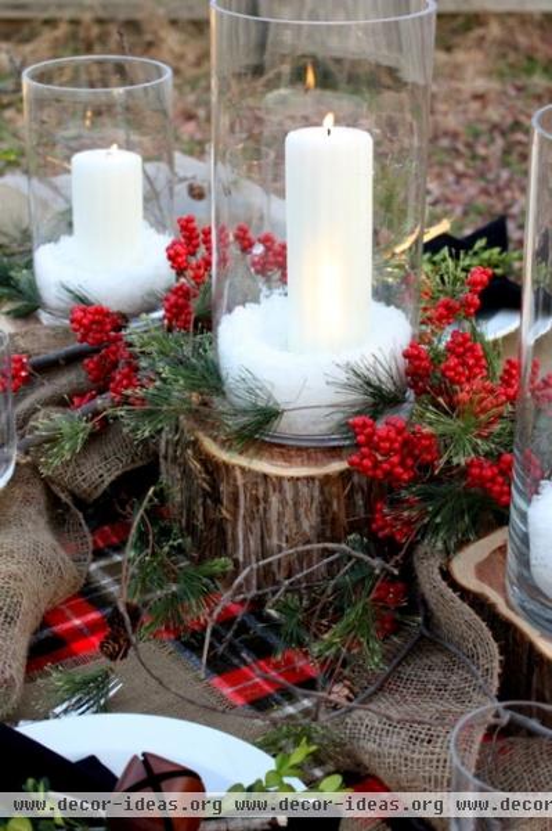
What is the distance between the camera and the glass cylinder vase seen at (100, 180)? (in metres) Return JSON.
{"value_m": 2.17}
which one closer to camera, the white plate seen at (155, 738) or the white pillar candle seen at (329, 238)? Return JSON.
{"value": "white plate"}
Work out how far the wood slice round seen at (260, 500) is from the camera's viewpoint. (in metres) Return JSON.
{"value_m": 1.83}
